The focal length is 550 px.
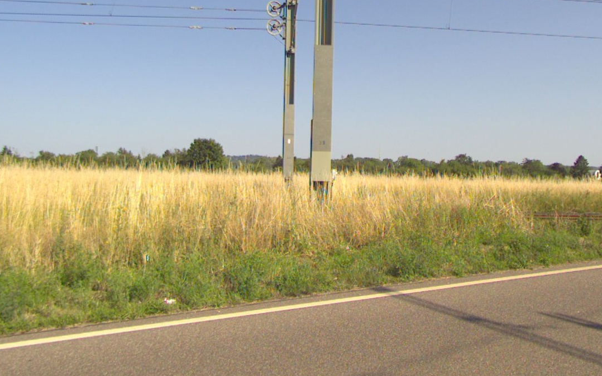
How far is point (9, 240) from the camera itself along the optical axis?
255 inches

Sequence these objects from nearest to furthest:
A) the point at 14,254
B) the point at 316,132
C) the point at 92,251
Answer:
the point at 14,254 → the point at 92,251 → the point at 316,132

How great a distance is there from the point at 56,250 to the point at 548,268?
6.46 metres

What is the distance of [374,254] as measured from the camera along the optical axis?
7.21 metres

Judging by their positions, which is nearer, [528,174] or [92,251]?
[92,251]

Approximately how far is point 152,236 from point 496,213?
6.58 m

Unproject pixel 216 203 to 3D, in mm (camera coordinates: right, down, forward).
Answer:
(-1463, 251, 9509)

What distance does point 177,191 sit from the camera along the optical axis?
9.81m

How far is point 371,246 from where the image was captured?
8145 mm

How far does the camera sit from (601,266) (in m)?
8.01

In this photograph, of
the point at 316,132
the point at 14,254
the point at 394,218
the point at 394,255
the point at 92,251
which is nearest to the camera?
the point at 14,254

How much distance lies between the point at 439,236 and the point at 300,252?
102 inches

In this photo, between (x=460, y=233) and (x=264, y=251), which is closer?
(x=264, y=251)

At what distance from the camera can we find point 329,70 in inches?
407

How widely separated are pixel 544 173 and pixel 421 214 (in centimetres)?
1479

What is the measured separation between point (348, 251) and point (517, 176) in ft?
51.9

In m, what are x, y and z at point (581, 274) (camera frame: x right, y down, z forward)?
(3.77, 1.11, 7.50)

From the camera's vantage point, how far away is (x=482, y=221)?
1013cm

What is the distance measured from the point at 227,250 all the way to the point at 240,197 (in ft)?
7.82

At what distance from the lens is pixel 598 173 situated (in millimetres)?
20380

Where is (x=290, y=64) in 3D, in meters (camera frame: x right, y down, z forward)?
(-0.37, -4.25, 19.49)

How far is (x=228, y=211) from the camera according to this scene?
27.1 ft

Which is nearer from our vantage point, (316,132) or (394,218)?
(394,218)
